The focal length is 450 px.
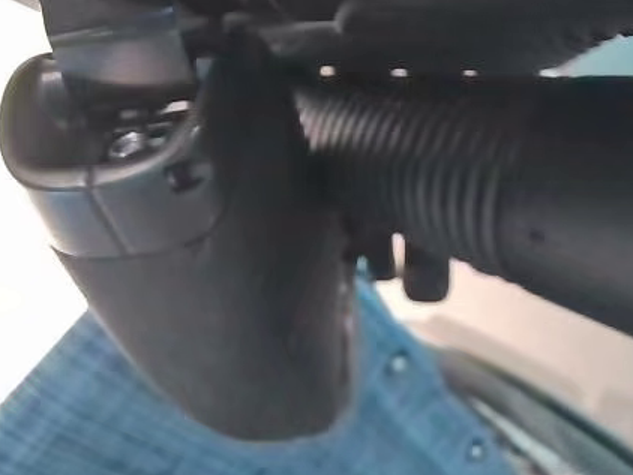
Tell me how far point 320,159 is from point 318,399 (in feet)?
0.162

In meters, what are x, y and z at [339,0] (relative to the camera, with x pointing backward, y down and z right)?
(-0.063, -0.034, 0.003)

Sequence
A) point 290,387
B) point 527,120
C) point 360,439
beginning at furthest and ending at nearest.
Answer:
point 360,439
point 290,387
point 527,120

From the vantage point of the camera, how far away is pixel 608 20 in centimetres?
5.6

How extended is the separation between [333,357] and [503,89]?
0.061 m

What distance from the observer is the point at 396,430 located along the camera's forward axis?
21.9 centimetres

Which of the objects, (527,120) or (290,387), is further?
(290,387)

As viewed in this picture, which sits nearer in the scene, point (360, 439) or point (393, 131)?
point (393, 131)

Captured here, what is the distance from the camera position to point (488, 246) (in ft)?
0.226

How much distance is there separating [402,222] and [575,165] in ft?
0.098

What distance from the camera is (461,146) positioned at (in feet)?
0.225

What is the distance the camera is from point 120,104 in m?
0.067

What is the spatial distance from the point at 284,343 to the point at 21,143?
5.0cm

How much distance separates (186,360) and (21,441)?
0.064 meters

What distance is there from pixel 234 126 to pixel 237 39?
13 mm

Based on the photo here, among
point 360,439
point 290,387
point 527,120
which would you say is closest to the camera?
point 527,120

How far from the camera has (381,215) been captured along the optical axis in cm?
8.1

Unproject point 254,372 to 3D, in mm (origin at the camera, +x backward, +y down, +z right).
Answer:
(-84, 24, -11)

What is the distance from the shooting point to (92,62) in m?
0.064

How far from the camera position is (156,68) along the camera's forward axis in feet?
0.210

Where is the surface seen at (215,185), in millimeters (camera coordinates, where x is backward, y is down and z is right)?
(-65, -7, -14)

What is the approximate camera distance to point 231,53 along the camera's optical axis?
67mm
